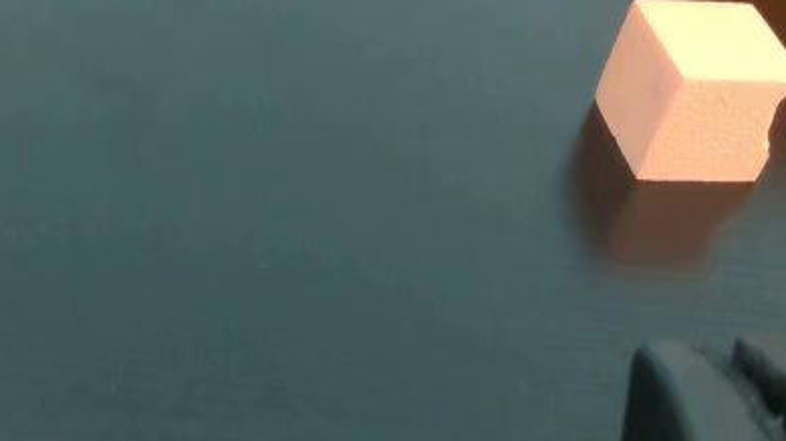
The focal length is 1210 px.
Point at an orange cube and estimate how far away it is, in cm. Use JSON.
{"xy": [698, 87], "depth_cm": 32.2}
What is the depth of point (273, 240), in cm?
30.3
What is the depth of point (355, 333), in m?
0.28
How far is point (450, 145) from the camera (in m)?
0.34
